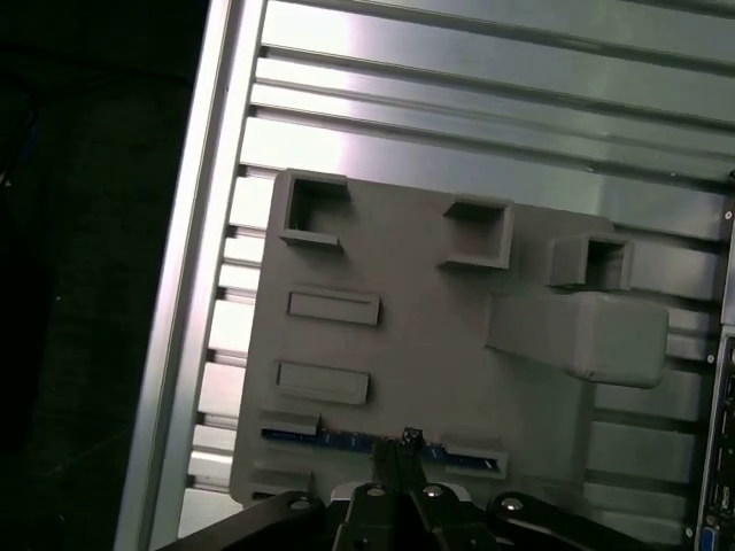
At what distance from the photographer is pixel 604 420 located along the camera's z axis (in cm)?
29.0

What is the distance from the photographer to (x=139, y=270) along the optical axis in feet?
3.537

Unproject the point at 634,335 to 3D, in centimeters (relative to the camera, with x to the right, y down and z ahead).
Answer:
(8.6, 1.8, 14.4)

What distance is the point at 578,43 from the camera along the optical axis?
0.976ft

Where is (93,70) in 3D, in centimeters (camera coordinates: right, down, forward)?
(-65.1, -49.8, 106.6)

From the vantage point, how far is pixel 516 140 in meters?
0.294

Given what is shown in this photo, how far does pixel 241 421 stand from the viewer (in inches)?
10.91

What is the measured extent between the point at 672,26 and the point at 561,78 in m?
0.083

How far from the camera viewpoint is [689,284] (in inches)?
11.53

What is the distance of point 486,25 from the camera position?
0.296 m

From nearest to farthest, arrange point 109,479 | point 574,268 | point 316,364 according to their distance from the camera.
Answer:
point 574,268, point 316,364, point 109,479

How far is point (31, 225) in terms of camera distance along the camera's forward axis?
1.091m

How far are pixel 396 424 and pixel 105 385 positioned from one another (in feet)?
3.375

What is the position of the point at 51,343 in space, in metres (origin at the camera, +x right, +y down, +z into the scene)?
(-0.756, 0.151, 1.073)

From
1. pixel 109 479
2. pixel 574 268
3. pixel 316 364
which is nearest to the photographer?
pixel 574 268

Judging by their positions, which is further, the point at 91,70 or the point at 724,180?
the point at 91,70

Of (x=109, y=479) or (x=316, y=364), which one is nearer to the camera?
(x=316, y=364)

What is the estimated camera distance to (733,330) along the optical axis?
27.6 cm

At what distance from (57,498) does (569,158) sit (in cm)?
129.6

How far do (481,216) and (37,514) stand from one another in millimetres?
1297

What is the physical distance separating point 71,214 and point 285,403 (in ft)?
3.536

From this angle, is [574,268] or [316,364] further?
[316,364]

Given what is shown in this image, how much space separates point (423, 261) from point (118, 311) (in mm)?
1014
